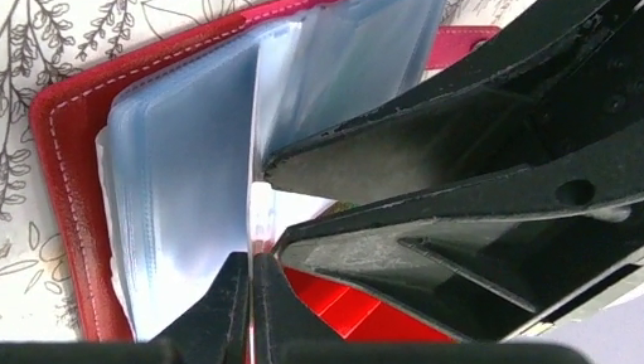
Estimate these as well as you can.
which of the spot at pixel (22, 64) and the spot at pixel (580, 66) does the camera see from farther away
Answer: The spot at pixel (580, 66).
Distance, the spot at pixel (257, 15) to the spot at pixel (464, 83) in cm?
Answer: 7.0 cm.
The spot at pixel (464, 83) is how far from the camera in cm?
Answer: 17.3 cm.
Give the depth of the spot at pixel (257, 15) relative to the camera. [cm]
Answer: 13.8 cm.
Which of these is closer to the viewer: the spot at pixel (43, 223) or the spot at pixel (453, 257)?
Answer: The spot at pixel (43, 223).
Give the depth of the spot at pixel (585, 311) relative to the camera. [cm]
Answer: 18.1 cm.
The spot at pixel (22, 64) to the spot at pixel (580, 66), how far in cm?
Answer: 15.8 cm.
